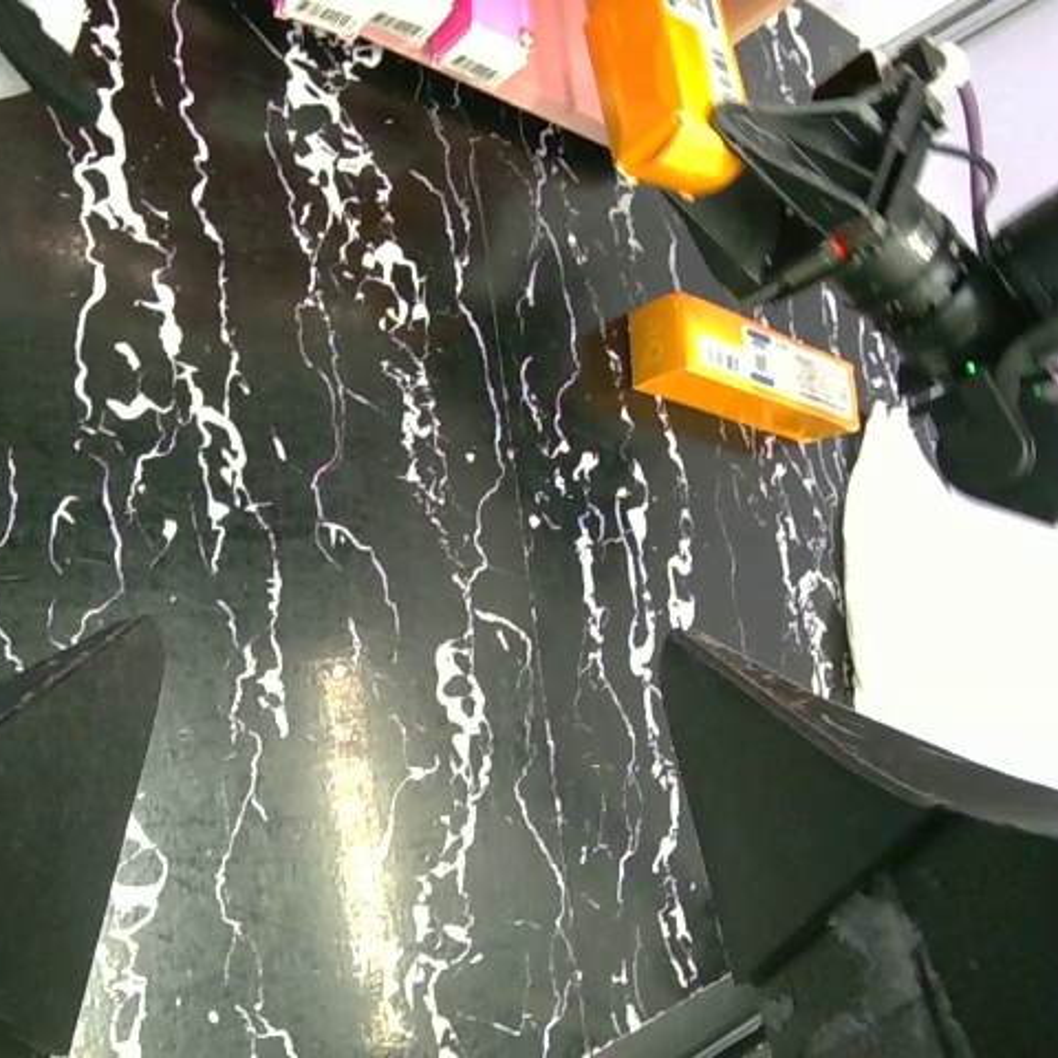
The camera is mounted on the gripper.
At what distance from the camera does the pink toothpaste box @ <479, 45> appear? 15.4 inches
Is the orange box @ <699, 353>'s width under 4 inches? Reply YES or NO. YES
